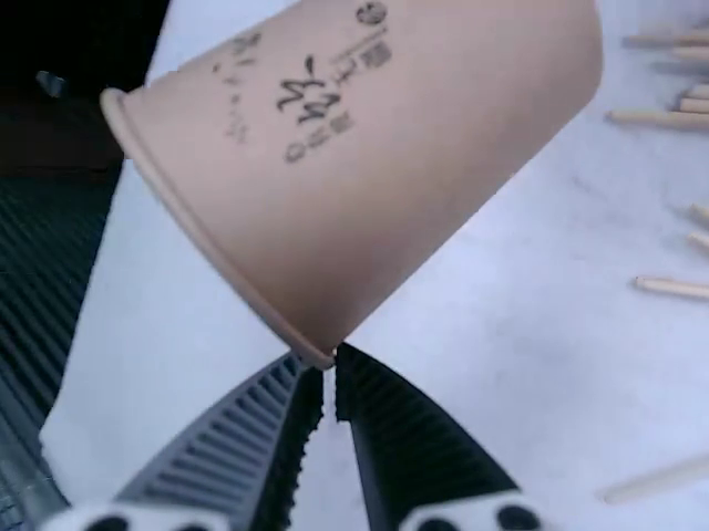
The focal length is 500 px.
<question>How long would a straight line from the spot at pixel (608, 164) to the spot at pixel (486, 412) be?
A) 519 millimeters
B) 264 millimeters
C) 134 millimeters
D) 68 millimeters</question>
<answer>C)</answer>
<question>Find the real distance, not the image one, between the spot at pixel (154, 474) and the spot at pixel (606, 188).
A) 443 millimeters
B) 203 millimeters</question>
<answer>B)</answer>
<question>What's the depth of the spot at pixel (486, 412) in this frame?
A) 261 millimeters
B) 61 millimeters
C) 160 millimeters
D) 99 millimeters</question>
<answer>A)</answer>
<question>Work out how far the spot at pixel (608, 164) is from the camera's viewpoint.
A) 216 millimeters
B) 149 millimeters</question>
<answer>A)</answer>
